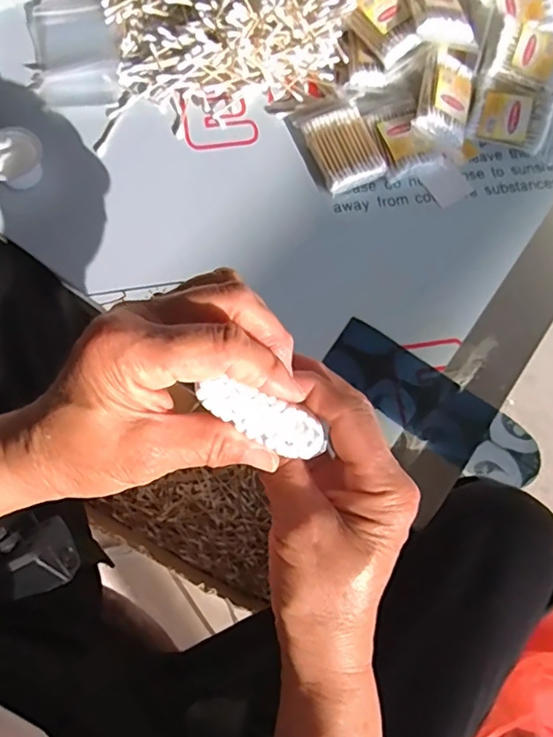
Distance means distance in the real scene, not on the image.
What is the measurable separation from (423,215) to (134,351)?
0.390 m

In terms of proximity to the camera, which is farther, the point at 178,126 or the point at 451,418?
the point at 178,126

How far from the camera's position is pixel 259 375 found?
0.213 m

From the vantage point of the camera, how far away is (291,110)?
1.724 ft

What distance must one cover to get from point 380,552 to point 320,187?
37.3 centimetres

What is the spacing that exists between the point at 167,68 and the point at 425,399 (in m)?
0.402

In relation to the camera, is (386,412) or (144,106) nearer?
(386,412)

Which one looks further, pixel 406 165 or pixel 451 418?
pixel 406 165

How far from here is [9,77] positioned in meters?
0.538

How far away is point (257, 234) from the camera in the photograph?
503 mm

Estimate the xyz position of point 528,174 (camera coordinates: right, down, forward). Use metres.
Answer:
(0.244, -0.188, 0.522)

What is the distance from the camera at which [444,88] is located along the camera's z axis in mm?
499

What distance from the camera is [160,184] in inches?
19.82

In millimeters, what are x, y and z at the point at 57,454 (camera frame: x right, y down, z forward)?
(-86, 34, 212)

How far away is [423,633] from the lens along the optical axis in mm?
353

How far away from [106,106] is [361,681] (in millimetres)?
525

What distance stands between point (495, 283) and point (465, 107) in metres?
0.173

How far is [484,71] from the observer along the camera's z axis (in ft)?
1.665

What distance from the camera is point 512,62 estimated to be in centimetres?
50.5

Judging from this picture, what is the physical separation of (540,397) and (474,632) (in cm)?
67.6

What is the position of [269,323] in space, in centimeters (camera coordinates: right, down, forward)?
(-0.3, -1.9, 22.7)
